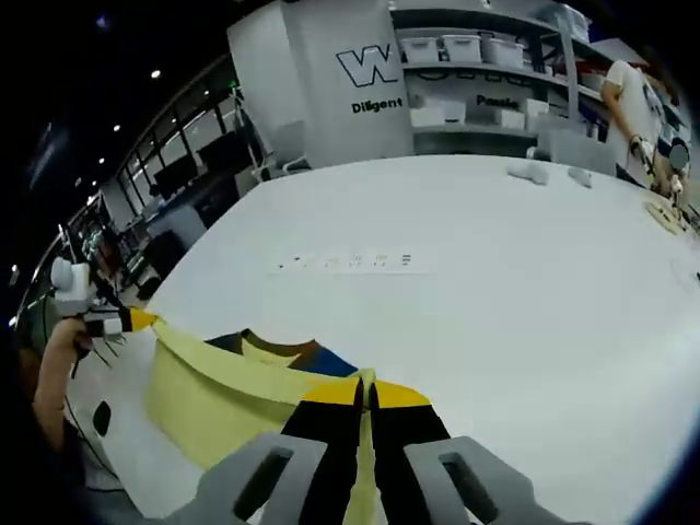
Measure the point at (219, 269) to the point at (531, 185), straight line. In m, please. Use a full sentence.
The point at (219, 269) and the point at (531, 185) are 0.834 m apart.

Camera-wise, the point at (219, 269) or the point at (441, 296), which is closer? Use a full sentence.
When the point at (219, 269) and the point at (441, 296) are compared by distance to the camera, the closer is the point at (441, 296).

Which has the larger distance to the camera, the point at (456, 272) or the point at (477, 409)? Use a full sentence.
In terms of distance to the camera, between the point at (456, 272) and the point at (477, 409) the larger belongs to the point at (456, 272).

